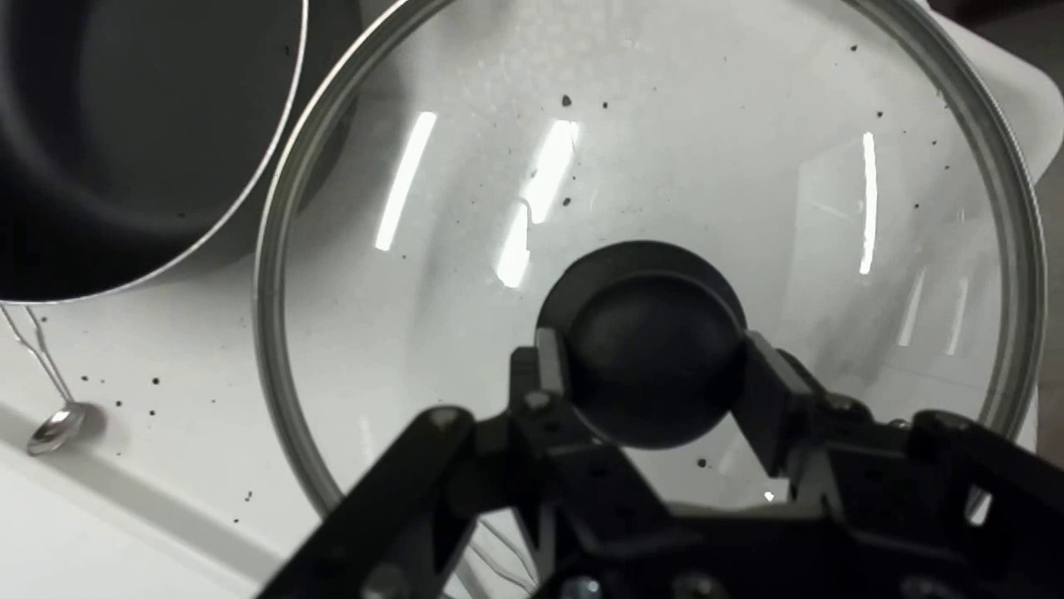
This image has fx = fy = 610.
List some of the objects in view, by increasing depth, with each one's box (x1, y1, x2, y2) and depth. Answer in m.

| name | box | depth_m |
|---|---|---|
| black pot | [0, 0, 362, 302] | 0.355 |
| metal spoon | [0, 305, 87, 456] | 0.375 |

